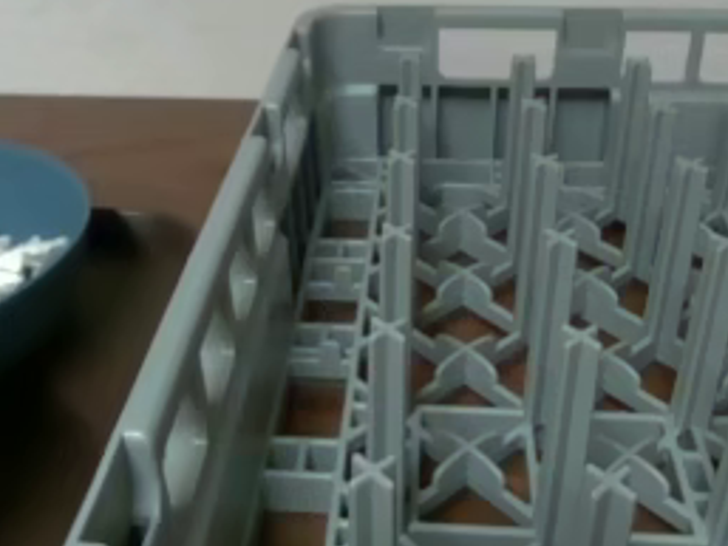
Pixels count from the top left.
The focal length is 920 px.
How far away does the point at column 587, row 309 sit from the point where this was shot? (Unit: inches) ~15.7 in
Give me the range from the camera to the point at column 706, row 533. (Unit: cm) ~28.8 cm
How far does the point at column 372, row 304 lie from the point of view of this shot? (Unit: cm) ~39.3 cm
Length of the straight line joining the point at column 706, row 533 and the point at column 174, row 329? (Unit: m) ~0.176 m
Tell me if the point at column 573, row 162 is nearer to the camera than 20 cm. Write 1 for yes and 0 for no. 0
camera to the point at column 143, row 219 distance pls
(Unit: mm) ~459 mm
